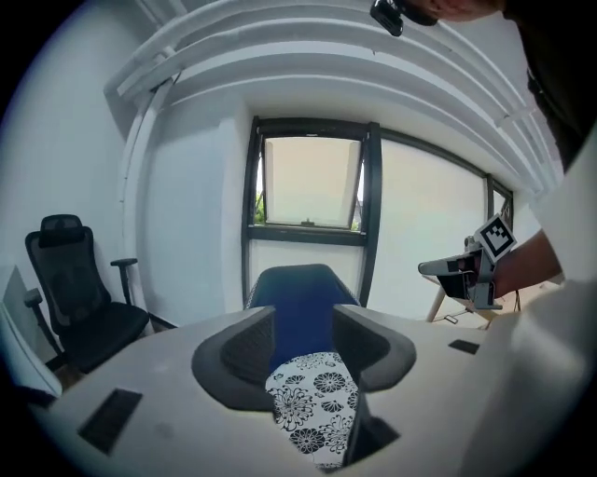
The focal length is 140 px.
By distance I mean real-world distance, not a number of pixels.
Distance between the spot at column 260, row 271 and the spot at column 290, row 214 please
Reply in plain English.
The vector from the spot at column 260, row 271 to the spot at column 290, row 214 has a length of 50.2 centimetres.
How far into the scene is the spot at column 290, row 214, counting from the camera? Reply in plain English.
The distance from the camera to the spot at column 290, row 214 is 112.2 centimetres.
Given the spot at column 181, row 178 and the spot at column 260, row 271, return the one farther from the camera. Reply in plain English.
Depth comparison of the spot at column 181, row 178 and the spot at column 260, row 271: the farther is the spot at column 260, row 271.
